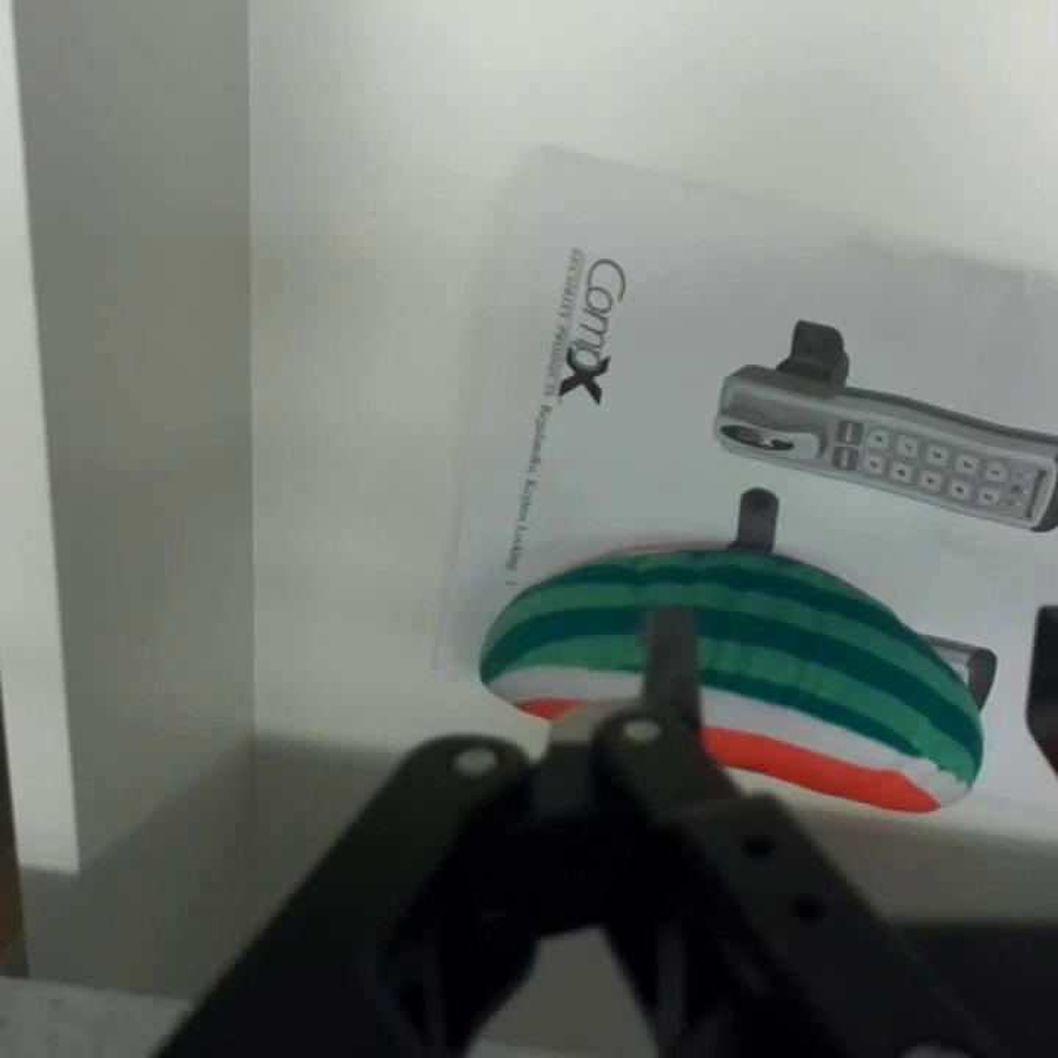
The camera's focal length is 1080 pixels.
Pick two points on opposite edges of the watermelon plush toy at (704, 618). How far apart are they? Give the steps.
Real size ≈ 11.5 cm
Endpoints: (548, 577), (975, 690)
Size in pixels = sqrt((975 - 548)^2 + (690 - 577)^2) = 442 px
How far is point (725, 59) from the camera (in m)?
0.252
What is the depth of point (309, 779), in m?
0.334
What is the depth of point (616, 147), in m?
0.261
